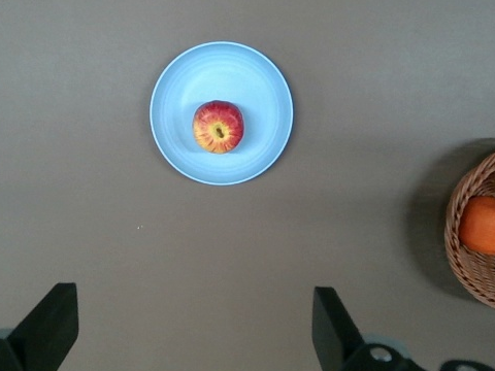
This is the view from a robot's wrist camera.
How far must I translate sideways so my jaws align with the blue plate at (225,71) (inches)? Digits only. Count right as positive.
0.6
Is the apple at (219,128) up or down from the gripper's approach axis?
up
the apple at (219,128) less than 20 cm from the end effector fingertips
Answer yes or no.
no
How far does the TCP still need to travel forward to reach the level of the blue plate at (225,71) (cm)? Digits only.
41.5
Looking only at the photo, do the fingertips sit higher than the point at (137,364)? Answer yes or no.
yes
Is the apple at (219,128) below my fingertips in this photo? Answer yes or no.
no
